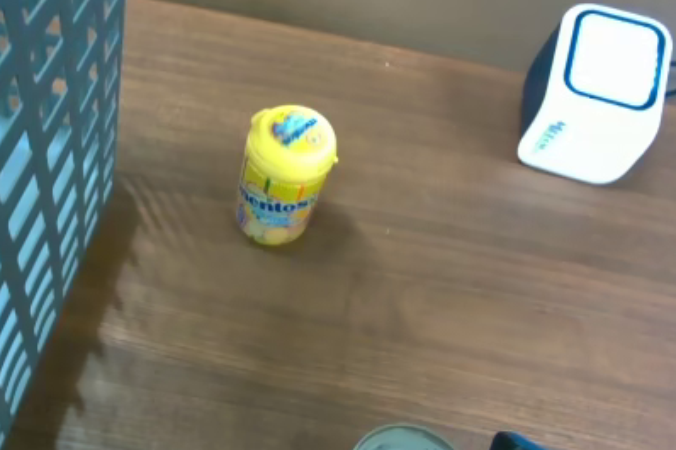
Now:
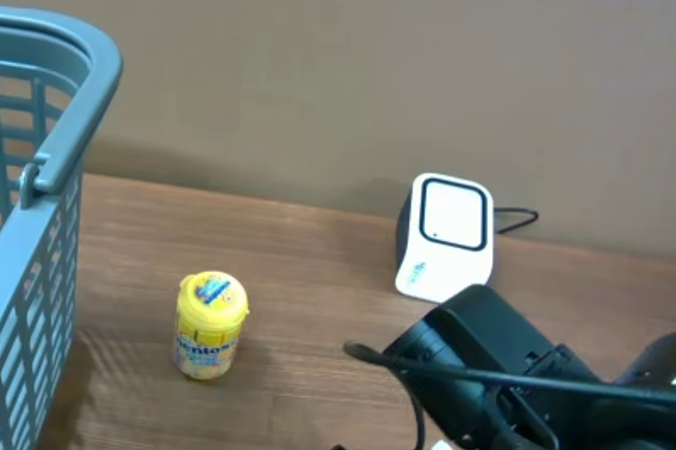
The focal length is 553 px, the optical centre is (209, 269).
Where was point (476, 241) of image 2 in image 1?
[641, 98]
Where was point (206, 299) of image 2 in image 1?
[284, 139]
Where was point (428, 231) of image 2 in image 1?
[576, 81]
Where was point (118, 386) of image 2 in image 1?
[167, 245]
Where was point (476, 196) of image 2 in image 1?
[651, 35]
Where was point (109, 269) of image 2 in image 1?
[163, 109]
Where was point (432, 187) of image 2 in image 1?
[589, 22]
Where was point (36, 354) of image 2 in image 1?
[59, 179]
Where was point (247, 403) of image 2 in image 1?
[321, 277]
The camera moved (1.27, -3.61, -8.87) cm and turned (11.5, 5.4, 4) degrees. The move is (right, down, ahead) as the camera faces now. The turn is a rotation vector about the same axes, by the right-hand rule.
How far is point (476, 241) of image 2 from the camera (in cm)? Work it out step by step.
In image 1: (641, 98)
Lens distortion: too large to triangulate
Depth ≈ 56.9 cm
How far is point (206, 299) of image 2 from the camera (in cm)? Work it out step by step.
In image 1: (284, 139)
Lens distortion: small
Corrected for the turn = (284, 139) rotated by (-11.5, -5.4, -4) degrees = (225, 250)
Shift in y = 250 − 299 = -49 px
Pixels from centre = 250 − 269 = -19 px
Depth = (focal length × move down − pixels from centre × move ahead) ÷ shift = (553 × (-3.61) − (-19) × (-8.87)) ÷ (-49) = (-1996.33 − 168.53) ÷ (-49) = -2164.86 ÷ (-49) = 44.2 cm
